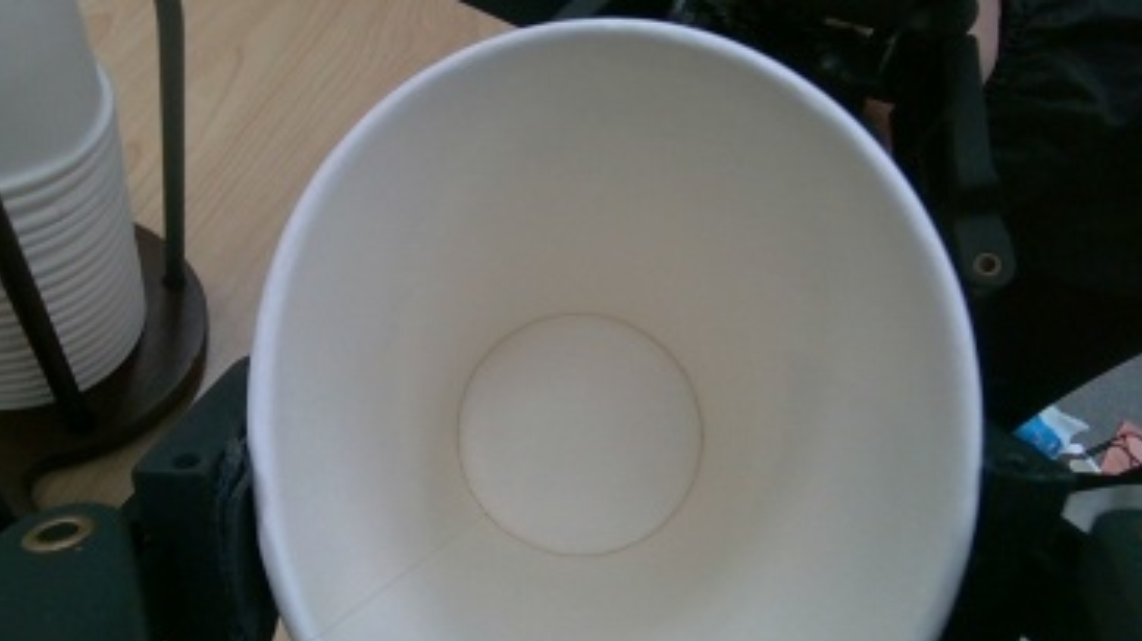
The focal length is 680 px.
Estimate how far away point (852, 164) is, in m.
0.07
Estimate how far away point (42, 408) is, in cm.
20.9
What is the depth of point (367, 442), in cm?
8.6
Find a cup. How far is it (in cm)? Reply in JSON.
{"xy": [608, 408], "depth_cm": 11.3}
